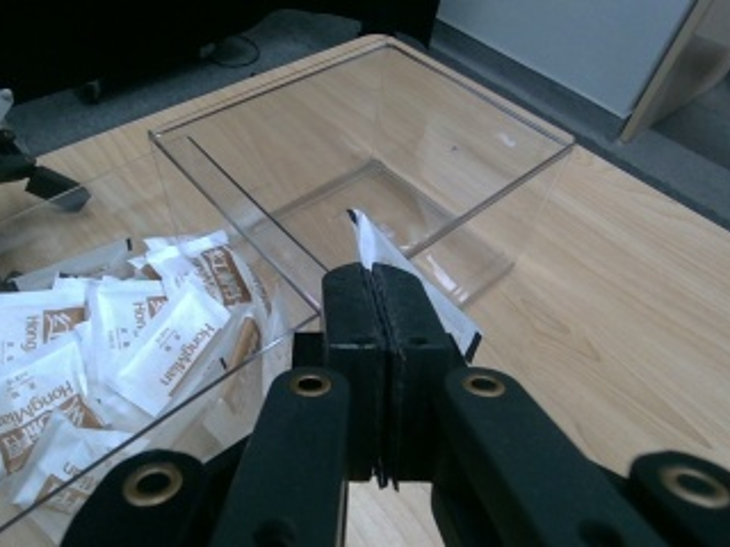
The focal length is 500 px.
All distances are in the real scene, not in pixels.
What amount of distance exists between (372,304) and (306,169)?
31.8 centimetres

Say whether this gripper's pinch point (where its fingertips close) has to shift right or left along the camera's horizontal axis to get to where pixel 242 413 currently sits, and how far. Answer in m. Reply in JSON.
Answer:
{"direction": "left", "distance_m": 0.059}

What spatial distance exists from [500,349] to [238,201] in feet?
0.635

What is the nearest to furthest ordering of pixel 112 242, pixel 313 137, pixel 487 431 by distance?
pixel 487 431 < pixel 112 242 < pixel 313 137

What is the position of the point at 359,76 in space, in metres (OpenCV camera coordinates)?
(-0.005, -0.143, 0.358)

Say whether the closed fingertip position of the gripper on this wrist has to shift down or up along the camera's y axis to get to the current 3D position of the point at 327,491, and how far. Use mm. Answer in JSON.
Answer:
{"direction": "down", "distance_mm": 17}

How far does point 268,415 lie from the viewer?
2.52 inches

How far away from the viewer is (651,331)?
350 millimetres

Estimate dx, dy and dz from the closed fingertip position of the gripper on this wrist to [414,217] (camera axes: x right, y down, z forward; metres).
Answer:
(0.039, -0.051, 0.286)

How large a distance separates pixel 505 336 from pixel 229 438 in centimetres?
19.2

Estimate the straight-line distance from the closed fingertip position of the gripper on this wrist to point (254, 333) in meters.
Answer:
0.144

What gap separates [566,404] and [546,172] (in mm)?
140

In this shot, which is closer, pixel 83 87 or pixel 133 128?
pixel 133 128

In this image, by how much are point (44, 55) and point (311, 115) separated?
4.408ft

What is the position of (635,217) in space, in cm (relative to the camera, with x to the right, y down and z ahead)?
(21.9, -4.6, 42.2)

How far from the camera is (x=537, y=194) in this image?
30.1 centimetres

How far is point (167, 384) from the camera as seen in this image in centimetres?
22.9

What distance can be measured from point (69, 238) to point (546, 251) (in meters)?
0.330

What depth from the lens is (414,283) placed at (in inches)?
4.04

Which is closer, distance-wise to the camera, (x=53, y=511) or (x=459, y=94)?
(x=53, y=511)

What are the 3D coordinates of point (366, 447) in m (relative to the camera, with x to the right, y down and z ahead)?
(0.000, 0.029, 0.082)

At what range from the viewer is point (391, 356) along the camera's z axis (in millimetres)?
80

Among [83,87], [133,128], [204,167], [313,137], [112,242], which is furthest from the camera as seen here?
[83,87]

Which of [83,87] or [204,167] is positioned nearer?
[204,167]

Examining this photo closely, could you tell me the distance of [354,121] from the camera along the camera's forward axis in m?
0.393

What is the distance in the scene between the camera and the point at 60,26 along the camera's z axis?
1.264 meters

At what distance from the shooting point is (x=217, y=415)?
0.725ft
